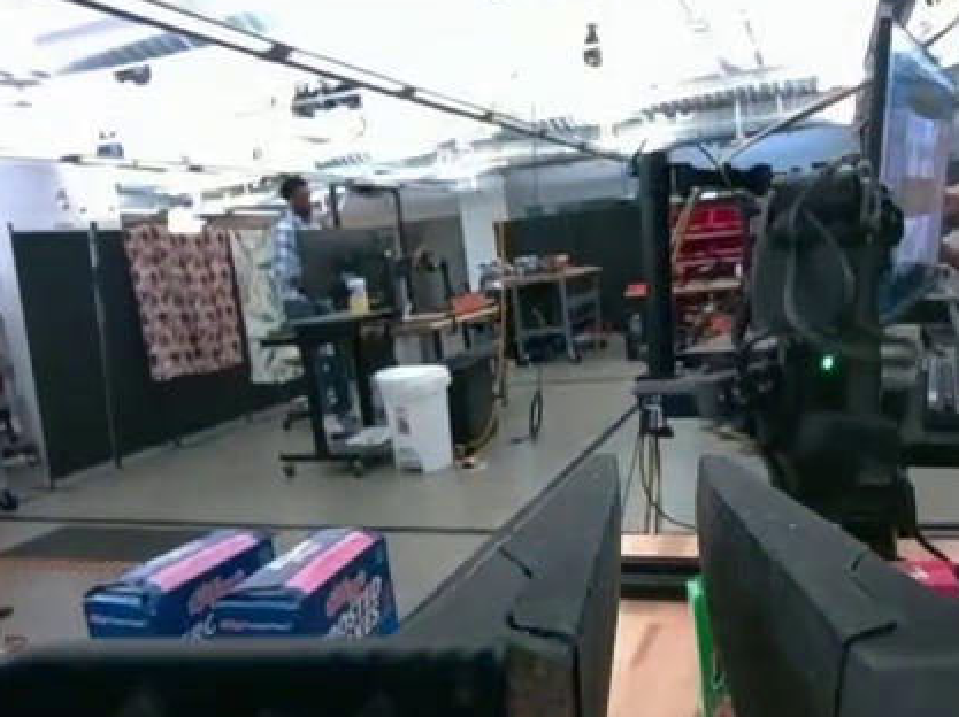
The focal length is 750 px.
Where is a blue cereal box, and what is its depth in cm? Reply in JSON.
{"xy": [320, 594], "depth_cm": 30.5}
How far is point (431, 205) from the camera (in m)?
5.892
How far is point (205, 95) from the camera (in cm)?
526.3
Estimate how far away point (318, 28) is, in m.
4.315
